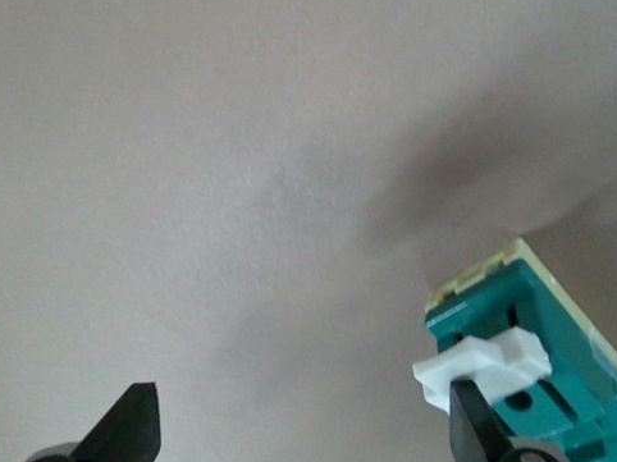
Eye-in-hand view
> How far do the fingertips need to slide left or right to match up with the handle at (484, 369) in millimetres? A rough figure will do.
The left/right gap between the gripper fingers and the handle at (484, 369) measures 55 mm right.
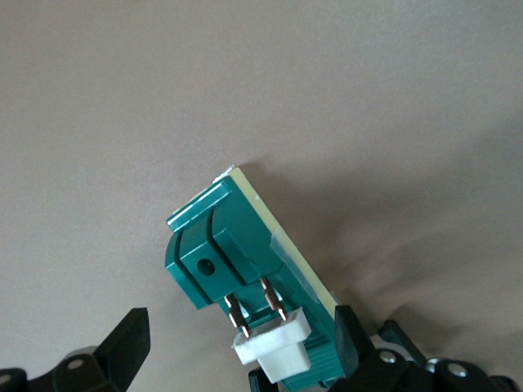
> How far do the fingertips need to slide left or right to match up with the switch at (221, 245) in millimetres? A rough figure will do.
The left/right gap between the gripper fingers and the switch at (221, 245) measures 7 mm left.
